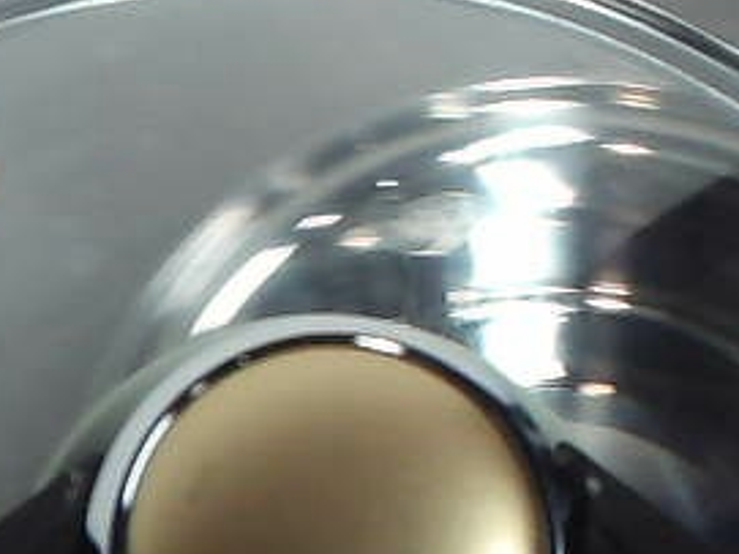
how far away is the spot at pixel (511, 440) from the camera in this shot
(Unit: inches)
4.3 inches
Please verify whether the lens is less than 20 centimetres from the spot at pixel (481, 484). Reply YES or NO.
YES
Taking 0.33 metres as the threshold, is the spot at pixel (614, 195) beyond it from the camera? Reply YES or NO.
NO
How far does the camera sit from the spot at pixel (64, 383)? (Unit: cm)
15.4 centimetres
